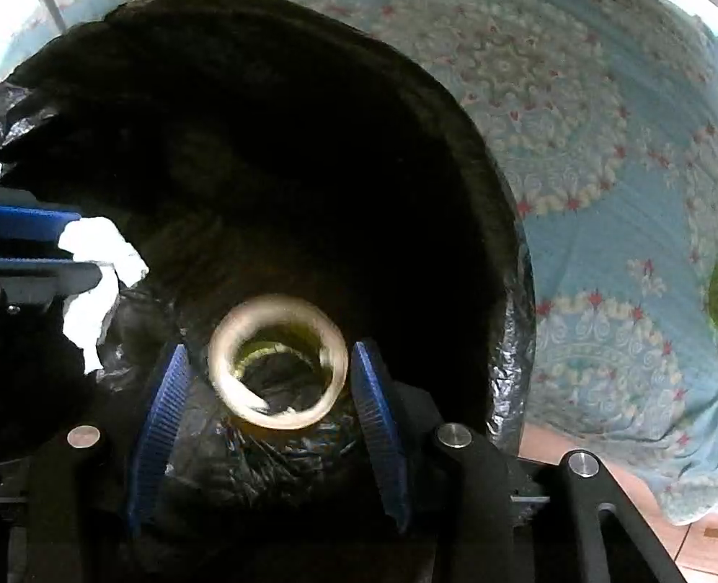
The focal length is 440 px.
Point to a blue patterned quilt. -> (603, 123)
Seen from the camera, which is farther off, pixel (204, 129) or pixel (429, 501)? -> pixel (204, 129)
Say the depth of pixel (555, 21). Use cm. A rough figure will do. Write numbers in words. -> thirty-two centimetres
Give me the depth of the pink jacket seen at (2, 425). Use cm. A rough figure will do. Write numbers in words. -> not in this picture
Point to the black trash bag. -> (430, 181)
